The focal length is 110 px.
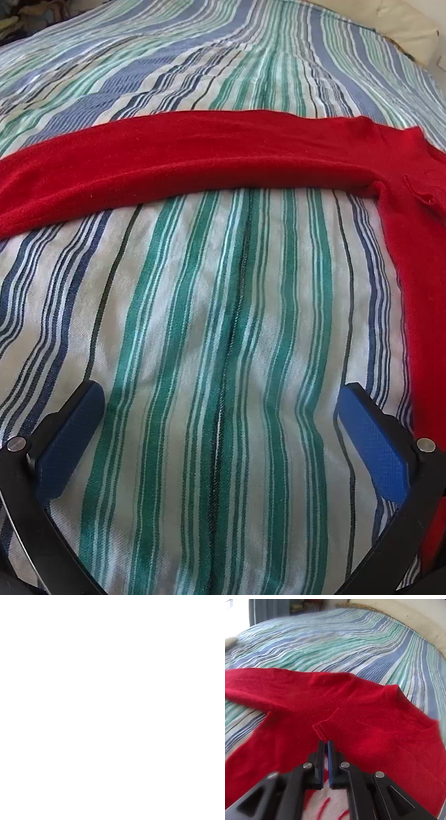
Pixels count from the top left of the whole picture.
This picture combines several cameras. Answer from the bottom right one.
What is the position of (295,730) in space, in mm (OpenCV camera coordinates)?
(-47, 24, 124)

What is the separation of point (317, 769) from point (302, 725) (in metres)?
0.07

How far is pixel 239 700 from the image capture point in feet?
0.43

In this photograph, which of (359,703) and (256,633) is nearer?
(359,703)

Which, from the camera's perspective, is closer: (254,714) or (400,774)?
(400,774)

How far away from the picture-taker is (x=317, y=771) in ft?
0.21

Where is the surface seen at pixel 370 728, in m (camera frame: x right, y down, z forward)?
(0.045, 0.023, 0.138)

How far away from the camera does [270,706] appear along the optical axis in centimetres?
13.1

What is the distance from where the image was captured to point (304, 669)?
0.20 meters

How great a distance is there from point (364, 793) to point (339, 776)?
0.02 m

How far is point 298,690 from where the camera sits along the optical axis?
16.1 cm

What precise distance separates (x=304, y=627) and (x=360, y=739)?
23.16 inches

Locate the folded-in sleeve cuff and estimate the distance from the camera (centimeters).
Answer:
(320, 732), 12.0 centimeters

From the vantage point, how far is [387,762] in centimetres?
11.0

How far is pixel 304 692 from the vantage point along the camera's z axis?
0.522ft

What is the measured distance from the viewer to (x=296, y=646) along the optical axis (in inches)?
10.75

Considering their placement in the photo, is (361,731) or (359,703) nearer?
(361,731)

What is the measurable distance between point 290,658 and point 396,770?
29.2 cm
